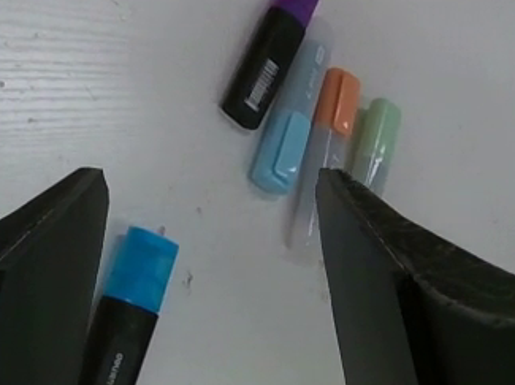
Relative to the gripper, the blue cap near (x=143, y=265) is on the left.
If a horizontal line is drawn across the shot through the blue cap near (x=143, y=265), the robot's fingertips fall above it.
